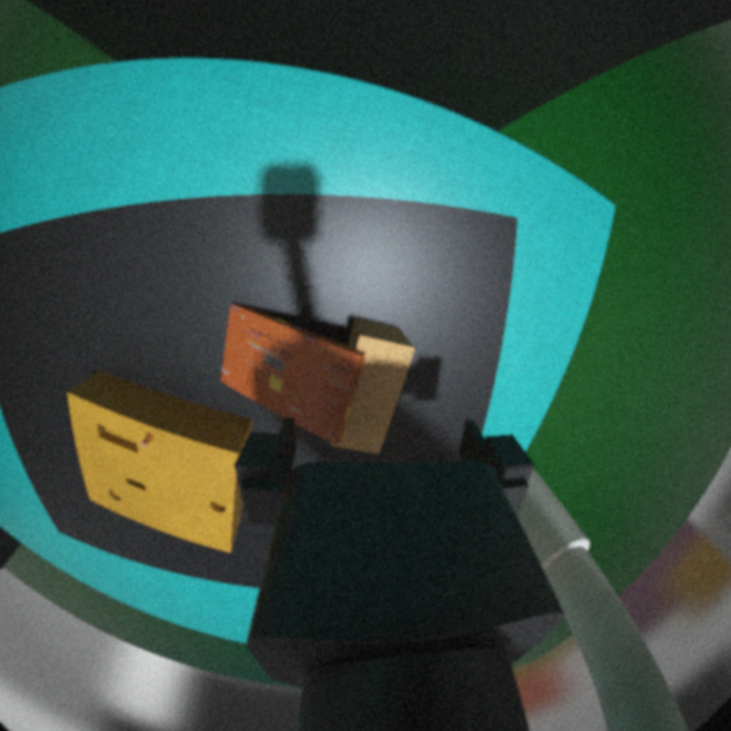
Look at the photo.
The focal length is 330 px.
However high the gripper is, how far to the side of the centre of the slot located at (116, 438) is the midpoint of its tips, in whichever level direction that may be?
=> 7.4 inches.
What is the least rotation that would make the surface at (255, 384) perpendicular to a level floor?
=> 61 degrees.
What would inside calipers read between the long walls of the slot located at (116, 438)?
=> 0.5 inches.
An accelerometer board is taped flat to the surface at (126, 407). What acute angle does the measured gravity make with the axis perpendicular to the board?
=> 89 degrees.
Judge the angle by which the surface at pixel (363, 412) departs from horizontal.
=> 0 degrees.
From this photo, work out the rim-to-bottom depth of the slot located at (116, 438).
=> 0.4 inches.
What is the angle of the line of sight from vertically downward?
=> 22 degrees.
